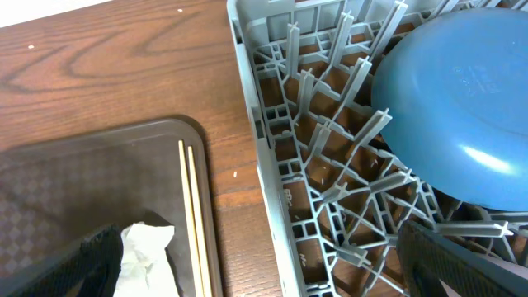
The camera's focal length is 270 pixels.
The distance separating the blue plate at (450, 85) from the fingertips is 0.217 meters.
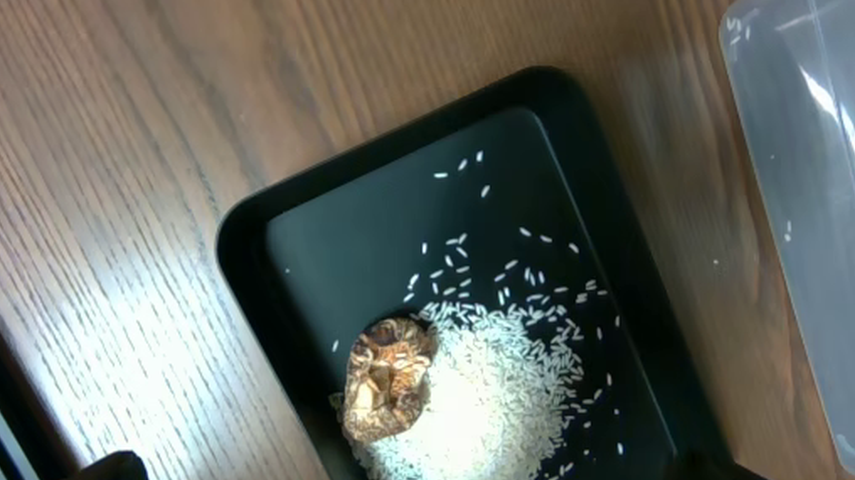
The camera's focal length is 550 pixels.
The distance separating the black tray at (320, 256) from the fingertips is 0.201 meters.
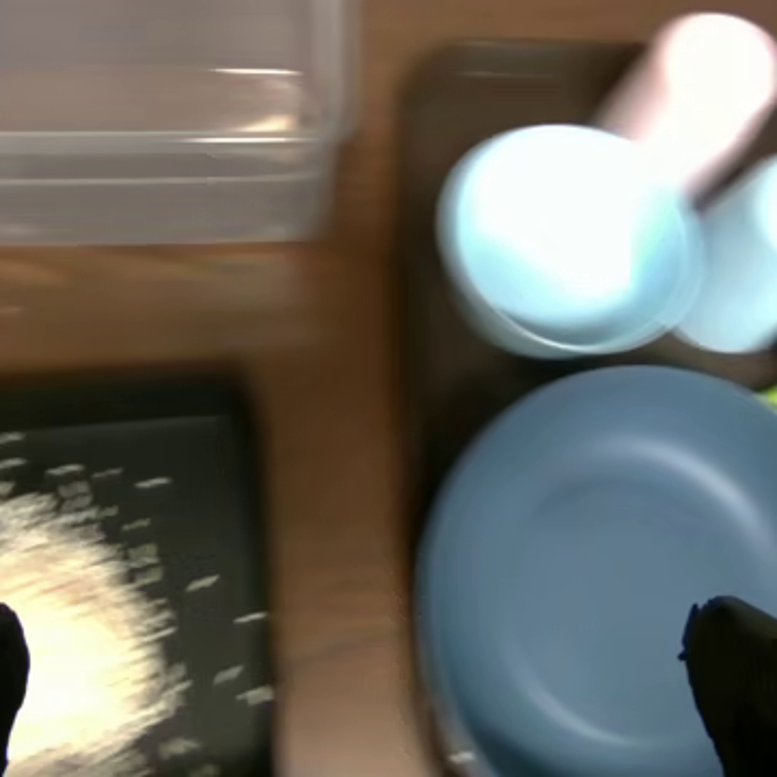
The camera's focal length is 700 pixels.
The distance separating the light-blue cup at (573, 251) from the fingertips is 0.311 meters.
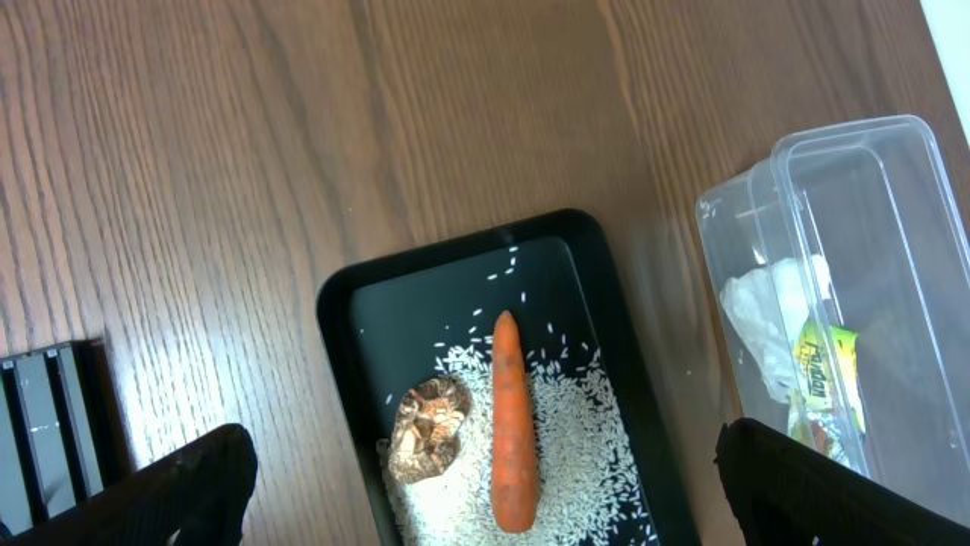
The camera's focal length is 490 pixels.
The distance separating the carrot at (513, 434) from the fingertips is 0.226 meters.
